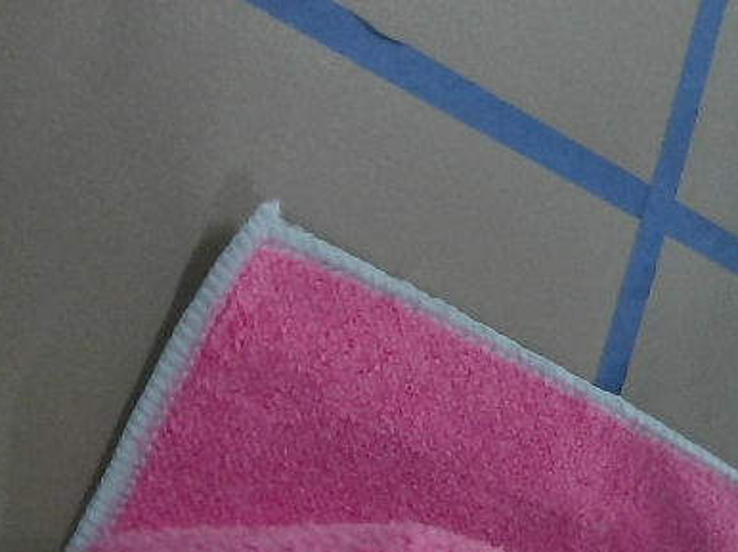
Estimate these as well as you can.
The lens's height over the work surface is 172 mm.
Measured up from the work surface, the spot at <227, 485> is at 0 mm.
